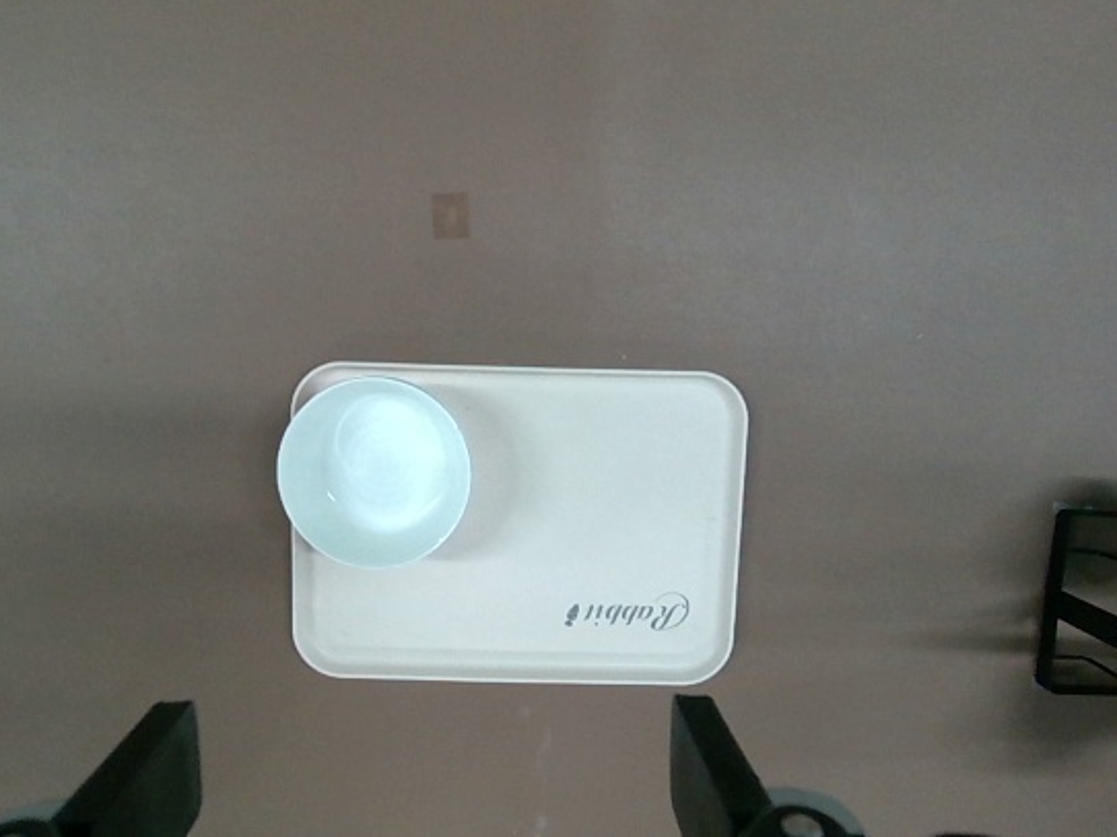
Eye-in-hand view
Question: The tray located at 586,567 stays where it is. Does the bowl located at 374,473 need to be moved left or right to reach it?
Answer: right

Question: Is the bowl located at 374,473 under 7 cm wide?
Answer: no

